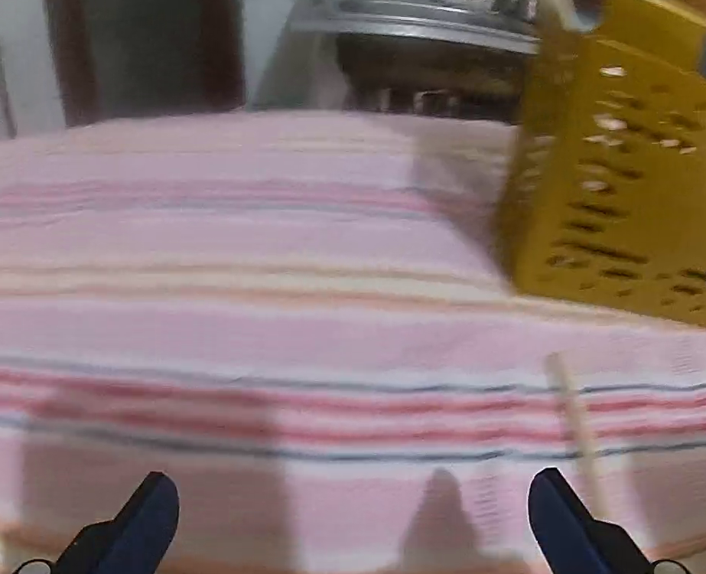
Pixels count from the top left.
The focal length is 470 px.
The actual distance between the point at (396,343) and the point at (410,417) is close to 36 mm.
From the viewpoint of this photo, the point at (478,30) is 833 mm away.
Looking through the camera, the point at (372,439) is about 159 mm away.
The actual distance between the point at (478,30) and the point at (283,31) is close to 707 mm.
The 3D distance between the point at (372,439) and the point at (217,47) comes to 1489 mm.
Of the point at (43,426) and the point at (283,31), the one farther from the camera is the point at (283,31).
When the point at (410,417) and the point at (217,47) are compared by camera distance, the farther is the point at (217,47).
